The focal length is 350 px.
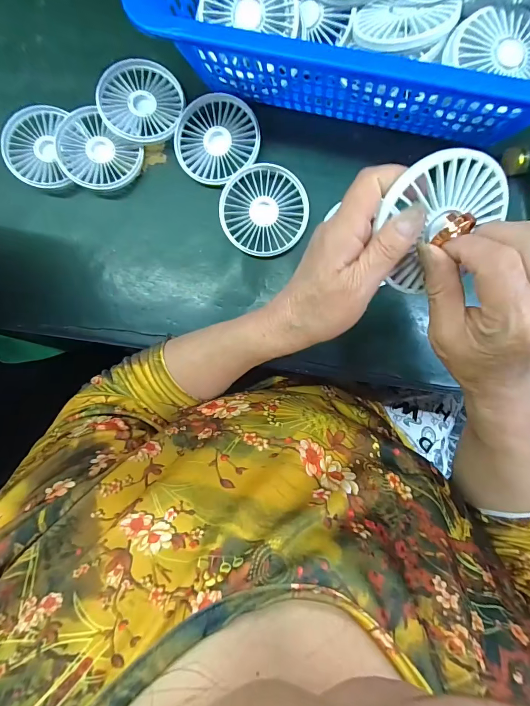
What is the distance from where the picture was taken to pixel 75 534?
174 mm

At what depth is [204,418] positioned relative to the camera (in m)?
0.275

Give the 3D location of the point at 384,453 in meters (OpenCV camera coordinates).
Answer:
(0.093, 0.078, 0.277)

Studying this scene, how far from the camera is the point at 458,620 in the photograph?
188 mm

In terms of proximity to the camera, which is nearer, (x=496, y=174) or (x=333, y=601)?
(x=333, y=601)

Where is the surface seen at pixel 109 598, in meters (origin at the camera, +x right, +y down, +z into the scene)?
(-0.070, 0.110, 0.156)

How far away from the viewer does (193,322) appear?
0.379 m

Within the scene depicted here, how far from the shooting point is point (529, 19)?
290 mm

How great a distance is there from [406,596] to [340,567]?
0.041 m

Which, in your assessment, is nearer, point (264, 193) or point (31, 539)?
point (31, 539)

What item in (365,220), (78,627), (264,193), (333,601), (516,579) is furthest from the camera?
(264,193)

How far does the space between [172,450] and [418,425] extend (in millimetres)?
408

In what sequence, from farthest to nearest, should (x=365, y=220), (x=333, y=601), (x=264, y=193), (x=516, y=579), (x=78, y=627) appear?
(x=264, y=193), (x=516, y=579), (x=365, y=220), (x=333, y=601), (x=78, y=627)

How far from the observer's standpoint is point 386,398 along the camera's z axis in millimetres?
538

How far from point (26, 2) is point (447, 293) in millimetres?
560

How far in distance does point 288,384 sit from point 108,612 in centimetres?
28.5

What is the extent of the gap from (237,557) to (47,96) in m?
0.514

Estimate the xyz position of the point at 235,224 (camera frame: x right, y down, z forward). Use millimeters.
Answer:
(-31, -134, 363)

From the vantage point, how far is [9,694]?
0.127m

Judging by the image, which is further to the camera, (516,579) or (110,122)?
(110,122)

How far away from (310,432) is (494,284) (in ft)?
0.489

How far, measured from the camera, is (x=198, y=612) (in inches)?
6.12

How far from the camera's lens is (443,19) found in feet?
0.952
